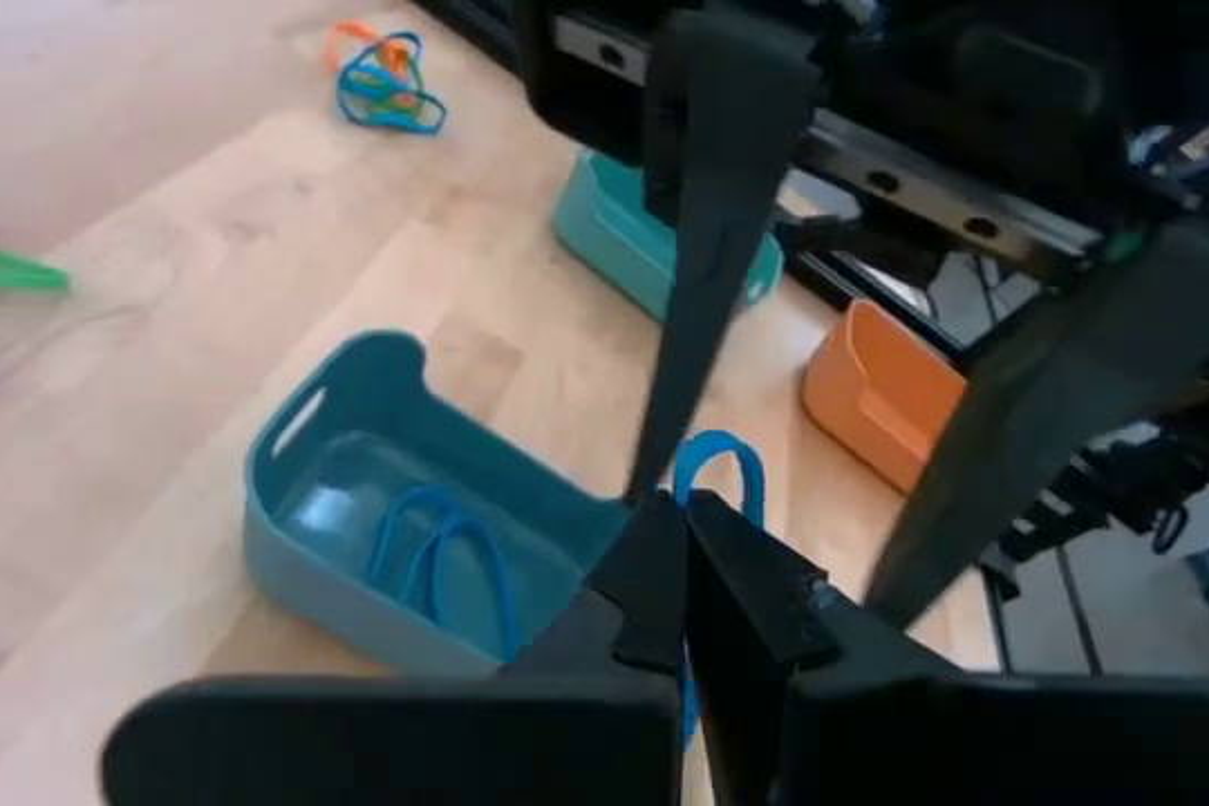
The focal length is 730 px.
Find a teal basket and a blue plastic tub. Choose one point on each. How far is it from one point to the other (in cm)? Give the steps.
Teal basket: pixel (612, 233), depth ≈ 45.9 cm
Blue plastic tub: pixel (363, 439), depth ≈ 30.7 cm
Offset across the image ≈ 16.3 cm
Depth offset = 45.9 - 30.7 = 15.2 cm
Distance = √(offset across the image² + depth offset²) = √(16.3² + 15.2²) = 22.3 cm
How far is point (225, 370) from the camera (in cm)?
29.9
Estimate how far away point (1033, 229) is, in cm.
12.8
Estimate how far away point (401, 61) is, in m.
0.46
